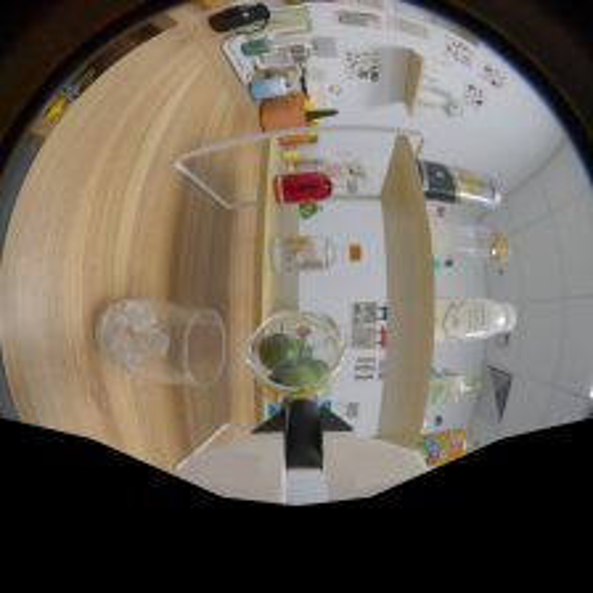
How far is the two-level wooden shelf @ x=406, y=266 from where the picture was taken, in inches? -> 10.4 inches.
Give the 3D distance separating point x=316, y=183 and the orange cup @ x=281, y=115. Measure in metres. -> 0.548 metres.
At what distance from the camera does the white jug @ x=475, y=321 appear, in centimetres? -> 19.8 centimetres.
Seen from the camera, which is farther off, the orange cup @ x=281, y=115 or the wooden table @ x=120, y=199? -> The orange cup.
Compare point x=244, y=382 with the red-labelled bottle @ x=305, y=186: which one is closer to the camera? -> The red-labelled bottle @ x=305, y=186.
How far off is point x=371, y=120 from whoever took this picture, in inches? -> 35.2 inches.
